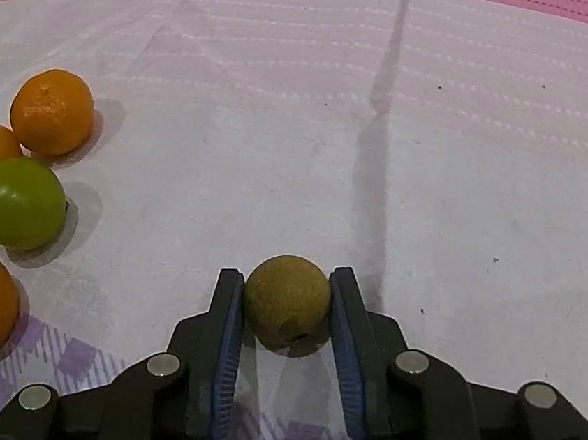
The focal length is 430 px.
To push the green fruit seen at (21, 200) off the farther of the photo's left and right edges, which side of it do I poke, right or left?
left
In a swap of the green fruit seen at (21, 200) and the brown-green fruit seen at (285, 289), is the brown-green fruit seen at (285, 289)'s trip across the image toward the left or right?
left
